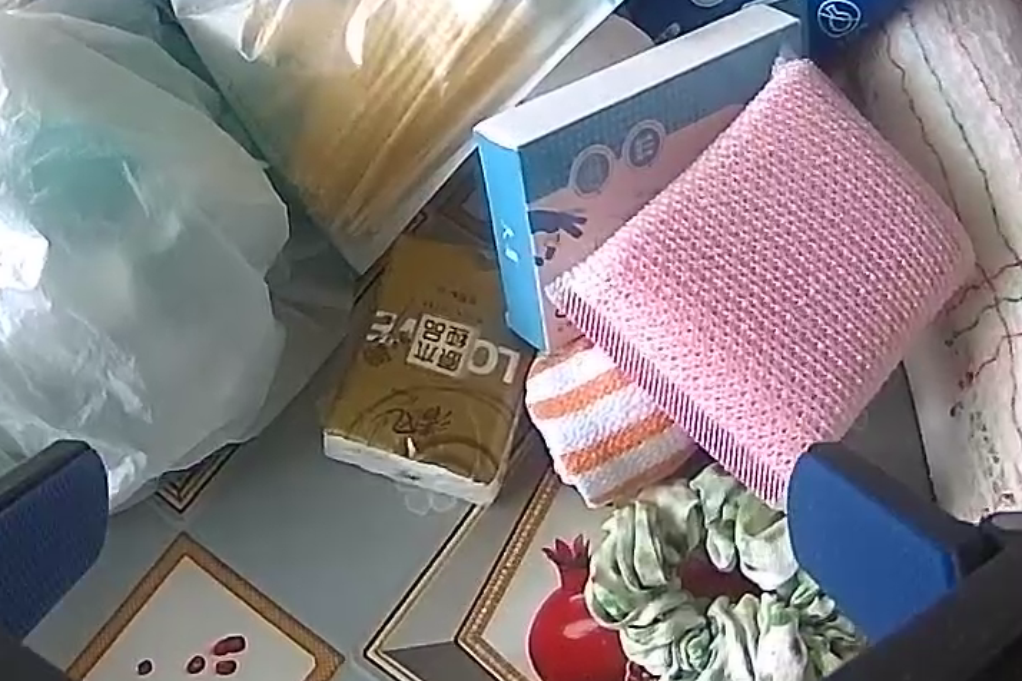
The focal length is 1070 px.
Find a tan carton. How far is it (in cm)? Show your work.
Position in the image: (431, 376)
Opposite edges: (403, 483), (480, 248)
Size in the image = sqrt((480 - 403)^2 + (483 - 248)^2) = 247 px
True size ≈ 7.9 cm
Depth = focal length * true size / size in the image = 1070 * 7.9 / 247 = 34.2 cm
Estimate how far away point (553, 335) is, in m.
0.314
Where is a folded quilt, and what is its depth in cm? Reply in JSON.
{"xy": [1004, 133], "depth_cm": 30.5}
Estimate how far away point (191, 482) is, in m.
0.340
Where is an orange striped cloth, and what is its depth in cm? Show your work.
Position in the image: (596, 427)
Opposite edges: (533, 364), (652, 483)
Size in the image = sqrt((652 - 533)^2 + (483 - 364)^2) = 168 px
True size ≈ 5.0 cm
Depth = focal length * true size / size in the image = 1070 * 5.0 / 168 = 31.8 cm
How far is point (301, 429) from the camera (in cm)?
34.7
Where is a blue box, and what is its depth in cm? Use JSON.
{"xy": [617, 162], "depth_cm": 29.7}
